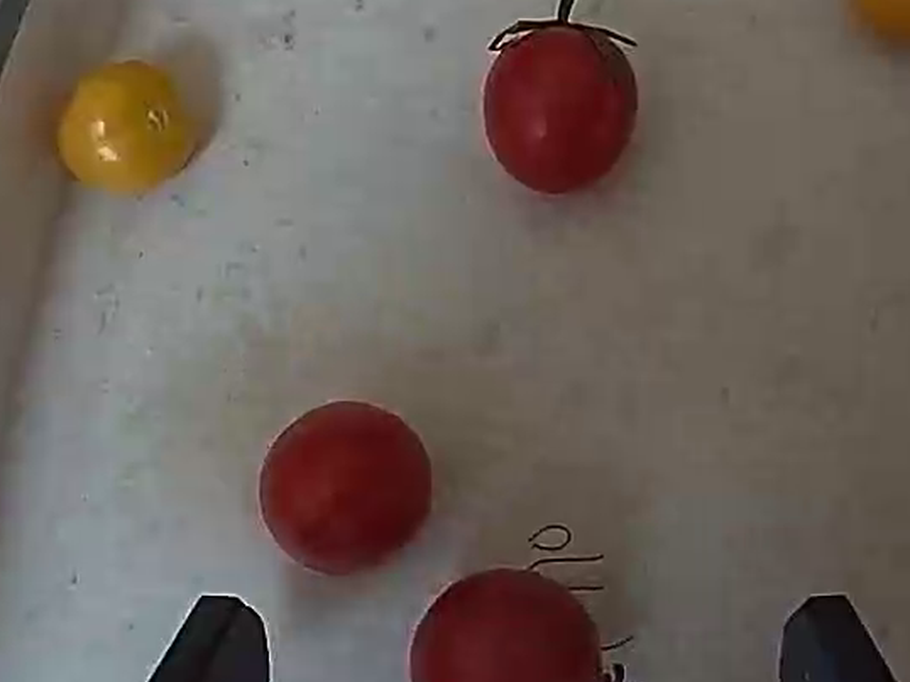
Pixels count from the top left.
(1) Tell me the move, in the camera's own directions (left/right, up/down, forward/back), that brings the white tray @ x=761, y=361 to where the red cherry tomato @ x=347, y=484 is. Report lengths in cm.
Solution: 5.5 cm left / 1.4 cm down / 2.6 cm back
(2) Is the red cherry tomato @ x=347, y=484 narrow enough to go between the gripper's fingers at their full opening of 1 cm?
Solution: No
